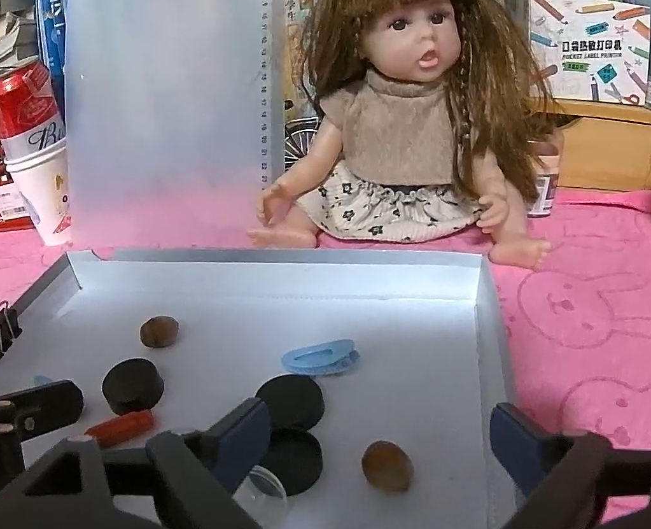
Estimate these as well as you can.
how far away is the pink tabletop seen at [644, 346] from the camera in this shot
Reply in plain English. It's roughly 8.9 inches from the lens.
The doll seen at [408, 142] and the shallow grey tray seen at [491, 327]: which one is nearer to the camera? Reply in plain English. The shallow grey tray.
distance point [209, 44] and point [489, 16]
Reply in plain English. approx 8.6 inches
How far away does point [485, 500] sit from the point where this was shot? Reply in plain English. I'd estimate 6.5 inches.
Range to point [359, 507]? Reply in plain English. It's roughly 6.7 inches from the lens.
